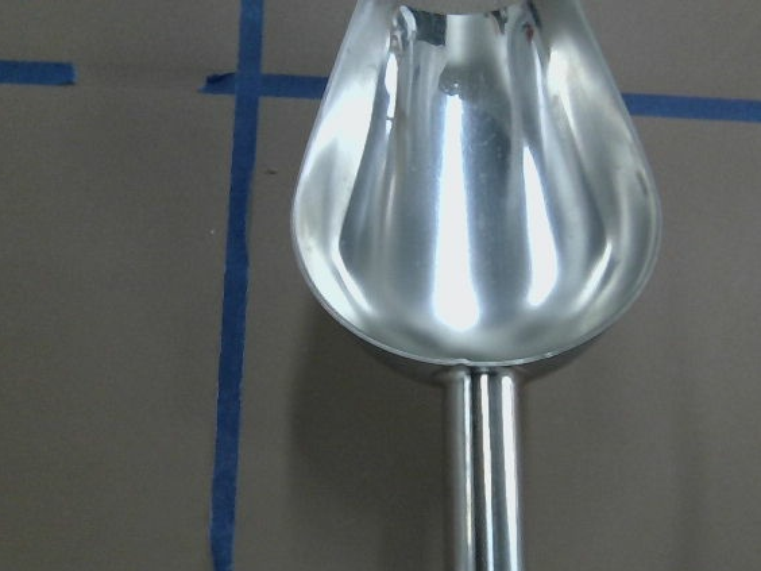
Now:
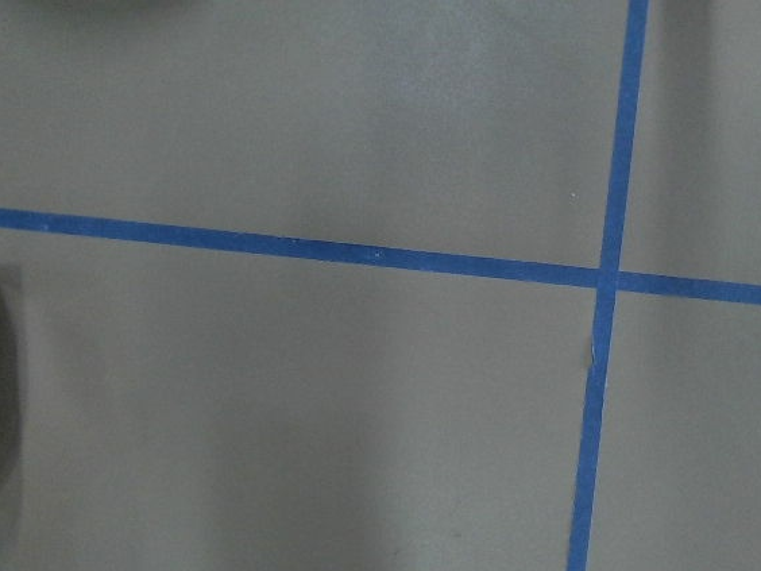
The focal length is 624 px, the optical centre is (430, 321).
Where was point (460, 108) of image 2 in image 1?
out of view
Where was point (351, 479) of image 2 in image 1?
out of view
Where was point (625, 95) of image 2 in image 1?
out of view
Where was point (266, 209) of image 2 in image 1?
[755, 73]
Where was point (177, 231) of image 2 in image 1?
[660, 101]
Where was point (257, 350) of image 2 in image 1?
out of view
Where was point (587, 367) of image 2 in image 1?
out of view
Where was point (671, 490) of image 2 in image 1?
out of view
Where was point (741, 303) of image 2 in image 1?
out of view
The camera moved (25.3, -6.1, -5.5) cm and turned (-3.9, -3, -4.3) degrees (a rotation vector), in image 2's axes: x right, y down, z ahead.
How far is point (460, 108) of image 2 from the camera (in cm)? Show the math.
In image 1: out of view, so can't triangulate
Depth ≈ 31.7 cm
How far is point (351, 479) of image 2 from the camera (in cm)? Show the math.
In image 1: out of view, so can't triangulate
Depth ≈ 32.1 cm
